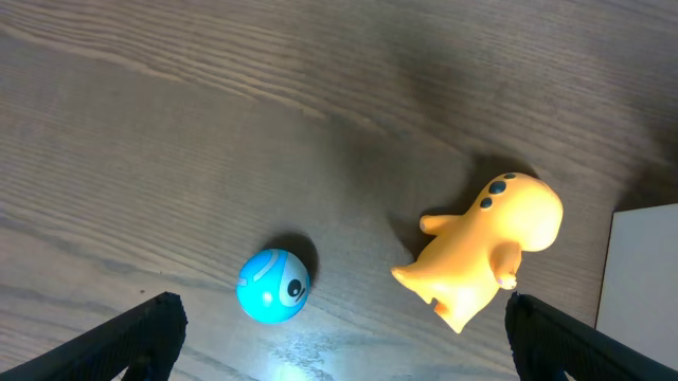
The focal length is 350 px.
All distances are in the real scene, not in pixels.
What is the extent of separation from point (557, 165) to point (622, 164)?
0.199 ft

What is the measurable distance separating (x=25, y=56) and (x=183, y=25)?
175mm

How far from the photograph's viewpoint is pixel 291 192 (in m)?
0.33

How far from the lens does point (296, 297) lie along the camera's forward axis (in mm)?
268

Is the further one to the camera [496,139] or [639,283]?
[496,139]

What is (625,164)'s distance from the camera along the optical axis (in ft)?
1.06

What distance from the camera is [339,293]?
0.31m

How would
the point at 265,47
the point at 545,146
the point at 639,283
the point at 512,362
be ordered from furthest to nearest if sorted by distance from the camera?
1. the point at 265,47
2. the point at 545,146
3. the point at 512,362
4. the point at 639,283

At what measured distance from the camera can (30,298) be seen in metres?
0.32

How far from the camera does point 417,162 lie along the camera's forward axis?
1.088 feet

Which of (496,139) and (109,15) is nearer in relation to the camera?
(496,139)

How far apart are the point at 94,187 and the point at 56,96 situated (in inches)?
4.44

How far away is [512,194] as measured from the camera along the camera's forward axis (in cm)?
26.3

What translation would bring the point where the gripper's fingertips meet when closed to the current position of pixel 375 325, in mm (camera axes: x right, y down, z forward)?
(31, 87, 212)

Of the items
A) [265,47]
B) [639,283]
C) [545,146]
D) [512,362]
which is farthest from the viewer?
[265,47]

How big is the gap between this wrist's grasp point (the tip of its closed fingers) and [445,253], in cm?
19.1

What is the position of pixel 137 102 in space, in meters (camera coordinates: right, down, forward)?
(-0.212, -0.092, 0.355)

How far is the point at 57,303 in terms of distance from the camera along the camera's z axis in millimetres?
322

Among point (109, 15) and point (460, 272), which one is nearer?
point (460, 272)

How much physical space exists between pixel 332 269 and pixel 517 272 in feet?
0.55

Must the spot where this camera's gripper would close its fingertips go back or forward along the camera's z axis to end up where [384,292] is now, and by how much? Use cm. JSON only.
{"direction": "forward", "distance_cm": 21.7}

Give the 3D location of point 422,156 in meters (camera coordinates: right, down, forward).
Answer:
(0.078, -0.034, 0.333)

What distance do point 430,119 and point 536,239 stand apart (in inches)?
5.76

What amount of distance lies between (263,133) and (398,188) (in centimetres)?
14.4

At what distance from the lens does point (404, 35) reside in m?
0.36

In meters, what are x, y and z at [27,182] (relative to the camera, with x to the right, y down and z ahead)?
(-0.318, -0.008, 0.344)

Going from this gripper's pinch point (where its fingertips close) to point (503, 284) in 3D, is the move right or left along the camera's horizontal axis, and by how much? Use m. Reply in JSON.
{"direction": "right", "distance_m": 0.110}
